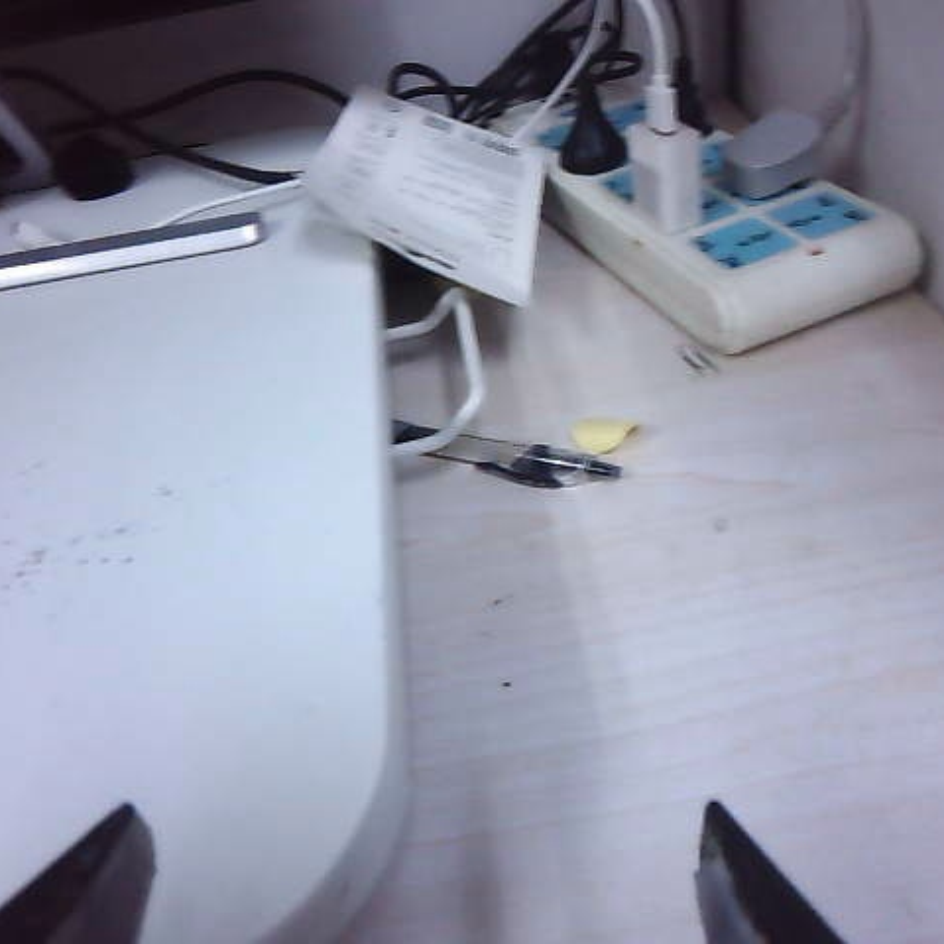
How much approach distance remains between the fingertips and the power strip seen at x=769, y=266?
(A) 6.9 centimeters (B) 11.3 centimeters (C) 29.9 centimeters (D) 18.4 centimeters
(C) 29.9 centimeters
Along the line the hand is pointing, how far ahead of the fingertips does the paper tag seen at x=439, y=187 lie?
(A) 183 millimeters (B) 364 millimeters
(B) 364 millimeters
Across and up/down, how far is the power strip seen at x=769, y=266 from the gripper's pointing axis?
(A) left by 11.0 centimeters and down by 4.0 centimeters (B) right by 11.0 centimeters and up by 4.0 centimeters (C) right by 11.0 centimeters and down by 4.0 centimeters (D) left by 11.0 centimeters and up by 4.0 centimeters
(C) right by 11.0 centimeters and down by 4.0 centimeters
